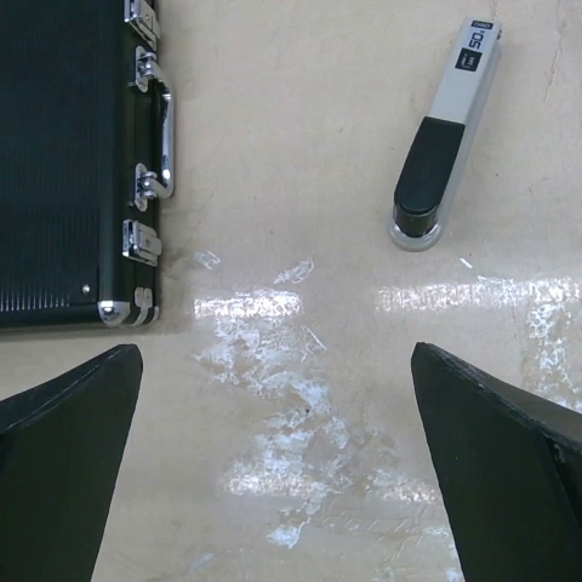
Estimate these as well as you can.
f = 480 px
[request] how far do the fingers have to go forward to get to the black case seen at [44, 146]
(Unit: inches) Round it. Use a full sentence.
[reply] Depth-wise, along the approach, the black case seen at [44, 146] lies in front of the fingers by 9 in.
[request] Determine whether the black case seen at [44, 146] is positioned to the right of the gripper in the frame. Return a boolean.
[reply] False
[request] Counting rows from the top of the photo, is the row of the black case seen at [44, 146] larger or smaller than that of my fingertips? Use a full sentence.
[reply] The row number is smaller for the black case seen at [44, 146].
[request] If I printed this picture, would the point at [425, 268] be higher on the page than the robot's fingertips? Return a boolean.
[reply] True.
